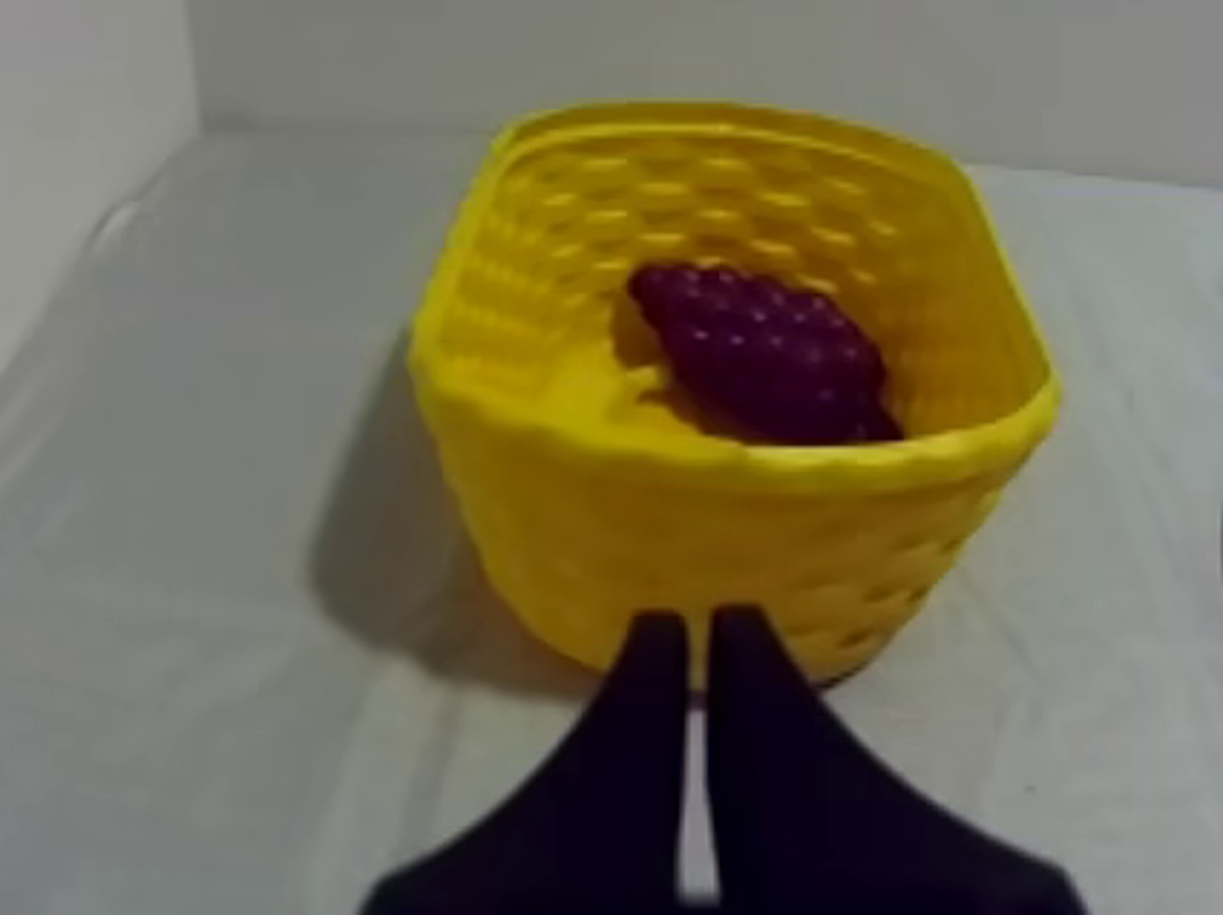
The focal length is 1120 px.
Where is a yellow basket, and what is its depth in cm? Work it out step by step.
Location: (568, 525)
Endpoints: (411, 377), (1058, 402)
Size in the image = sqrt((1058 - 411)^2 + (402 - 377)^2) = 647 px
Physical size ≈ 18.0 cm
Depth = focal length * physical size / size in the image = 1120 * 18.0 / 647 = 31.2 cm
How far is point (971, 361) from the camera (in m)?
0.379
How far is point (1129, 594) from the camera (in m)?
0.376
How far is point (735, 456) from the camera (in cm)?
27.2
